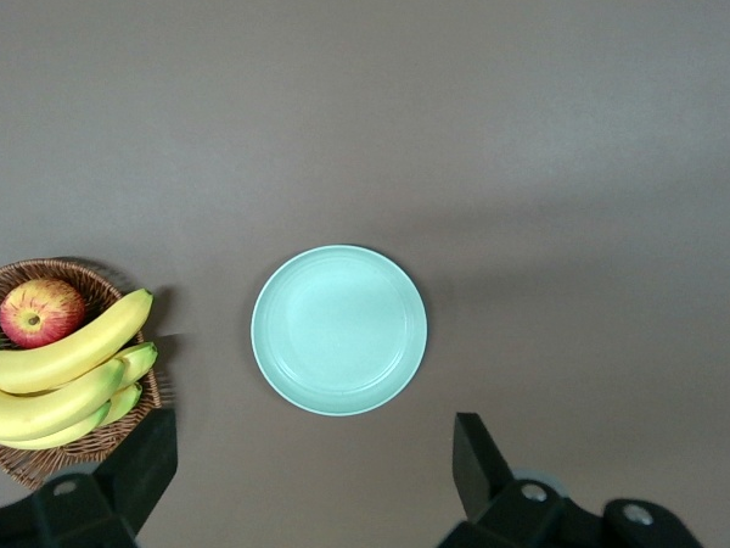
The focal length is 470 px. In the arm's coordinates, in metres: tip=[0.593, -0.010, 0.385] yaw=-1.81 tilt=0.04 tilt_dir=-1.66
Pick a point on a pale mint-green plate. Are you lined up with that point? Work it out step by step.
Pale mint-green plate: at (340, 329)
Going straight down, the gripper lands at: (324, 287)
Error right in the image ~ 0.016 m
Error up in the image ~ -0.050 m
Image right, in the arm's axes = (cos(yaw), sin(yaw)) = (cos(-1.81), sin(-1.81)) = (-0.237, -0.972)
Image up, in the arm's axes = (-sin(yaw), cos(yaw)) = (0.972, -0.237)
Move = error right * image right + error up * image up = 0.016 * (-0.237, -0.972) + (-0.050) * (0.972, -0.237) = (-0.052, -0.004) m
New position = tip + move = (0.593, -0.010) + (-0.052, -0.004) = (0.541, -0.014) m
Distance to move = sqrt((-0.052)**2 + (-0.004)**2) = 0.052 m
Lined up (within 0.02 m)? 0.052 >= 0.02, so no
